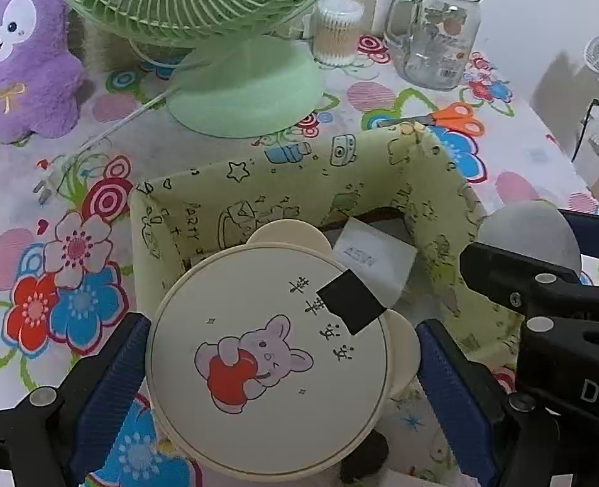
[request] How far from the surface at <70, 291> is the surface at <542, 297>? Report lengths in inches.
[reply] approx 12.2 in
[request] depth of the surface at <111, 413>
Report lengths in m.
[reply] Roughly 0.082 m from the viewpoint.
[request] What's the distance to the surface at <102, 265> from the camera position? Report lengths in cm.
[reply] 28.5 cm from the camera.
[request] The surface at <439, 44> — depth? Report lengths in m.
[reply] Depth: 0.358 m.
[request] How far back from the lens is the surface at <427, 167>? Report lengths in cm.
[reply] 24.4 cm.
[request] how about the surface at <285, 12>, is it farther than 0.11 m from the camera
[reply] Yep.
